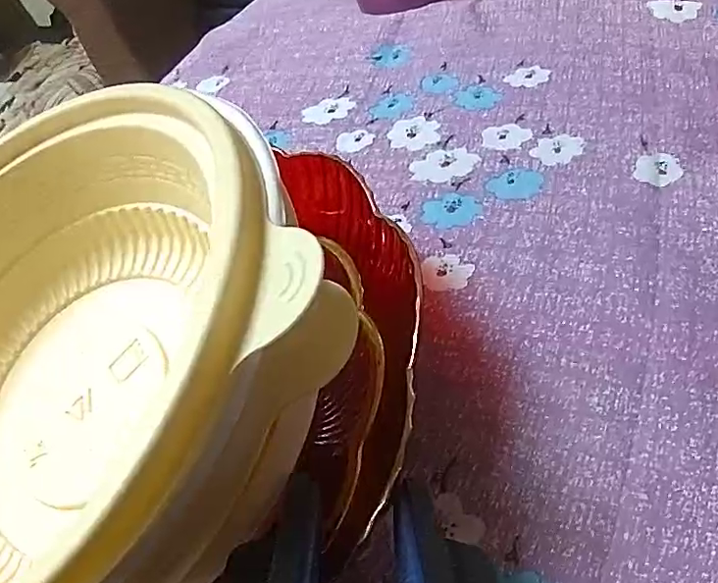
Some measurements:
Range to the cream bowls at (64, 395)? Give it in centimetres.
15.3 centimetres.

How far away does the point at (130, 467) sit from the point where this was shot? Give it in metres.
0.076 metres.

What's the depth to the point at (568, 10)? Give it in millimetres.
281 millimetres.

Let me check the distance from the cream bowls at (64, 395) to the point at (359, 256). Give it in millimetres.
91 millimetres.

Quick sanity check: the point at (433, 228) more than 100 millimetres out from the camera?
Yep.

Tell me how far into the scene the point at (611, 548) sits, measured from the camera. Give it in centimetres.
13.0 centimetres.

